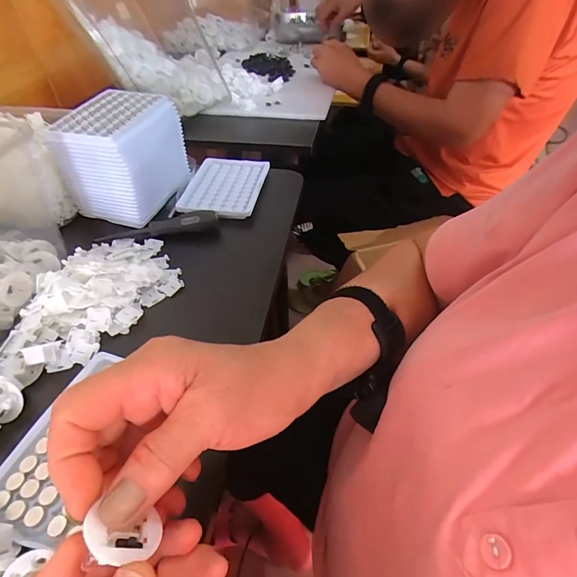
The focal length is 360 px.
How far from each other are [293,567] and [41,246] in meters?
0.795

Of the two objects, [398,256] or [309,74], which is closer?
[398,256]

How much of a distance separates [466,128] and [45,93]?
0.767m

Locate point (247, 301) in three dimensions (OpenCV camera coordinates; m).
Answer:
(-0.044, 0.014, 0.391)

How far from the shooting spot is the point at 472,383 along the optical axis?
195 millimetres

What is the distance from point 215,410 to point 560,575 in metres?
0.148

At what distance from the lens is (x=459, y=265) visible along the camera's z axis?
0.880ft

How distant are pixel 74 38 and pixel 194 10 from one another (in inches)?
16.26

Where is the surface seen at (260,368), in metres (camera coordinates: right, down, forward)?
(-0.014, 0.040, 0.181)

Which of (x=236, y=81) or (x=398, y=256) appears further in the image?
(x=236, y=81)

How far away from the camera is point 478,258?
0.254 meters

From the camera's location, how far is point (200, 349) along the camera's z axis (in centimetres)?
17.9

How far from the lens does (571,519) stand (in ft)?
0.466

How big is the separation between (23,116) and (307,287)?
0.975m

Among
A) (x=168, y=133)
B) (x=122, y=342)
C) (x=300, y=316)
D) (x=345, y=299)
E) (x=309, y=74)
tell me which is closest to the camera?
(x=345, y=299)

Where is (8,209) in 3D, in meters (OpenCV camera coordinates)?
(-0.329, -0.093, 0.426)

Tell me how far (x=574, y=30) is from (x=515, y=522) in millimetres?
764

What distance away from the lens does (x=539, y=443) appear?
0.529 ft

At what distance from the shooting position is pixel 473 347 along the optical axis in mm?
205

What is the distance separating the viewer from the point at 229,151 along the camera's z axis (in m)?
0.615

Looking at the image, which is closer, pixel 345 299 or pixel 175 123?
pixel 345 299

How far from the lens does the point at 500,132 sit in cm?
69.9

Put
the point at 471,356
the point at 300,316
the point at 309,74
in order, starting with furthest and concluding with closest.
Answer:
the point at 300,316, the point at 309,74, the point at 471,356
